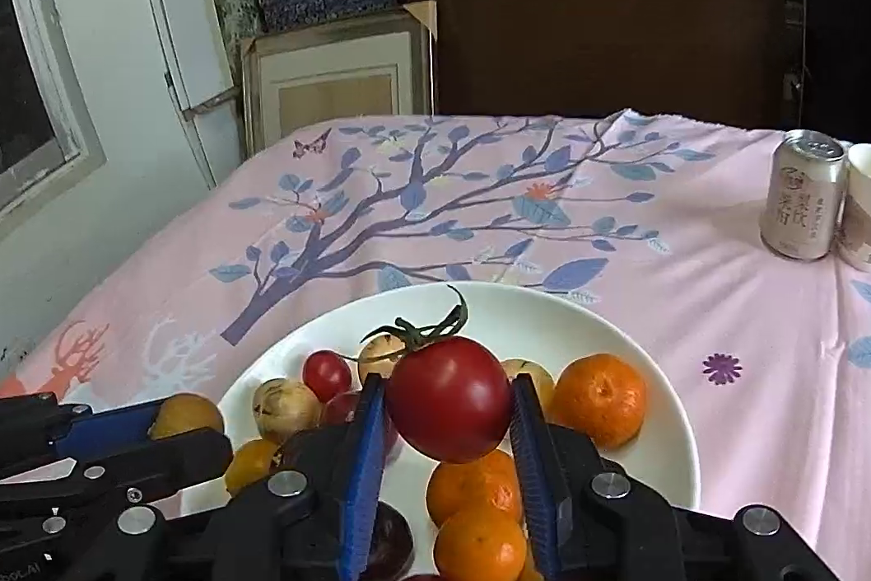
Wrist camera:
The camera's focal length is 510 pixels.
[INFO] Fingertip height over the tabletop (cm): 13.0
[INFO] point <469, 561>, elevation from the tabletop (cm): 5.1
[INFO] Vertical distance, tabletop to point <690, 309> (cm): 0.0
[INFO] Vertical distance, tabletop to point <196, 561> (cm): 16.4
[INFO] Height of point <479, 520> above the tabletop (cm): 5.8
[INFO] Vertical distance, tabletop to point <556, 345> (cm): 2.0
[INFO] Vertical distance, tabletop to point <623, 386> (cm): 4.5
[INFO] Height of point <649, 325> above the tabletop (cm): 0.0
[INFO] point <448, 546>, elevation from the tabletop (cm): 5.2
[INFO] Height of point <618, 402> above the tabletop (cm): 4.2
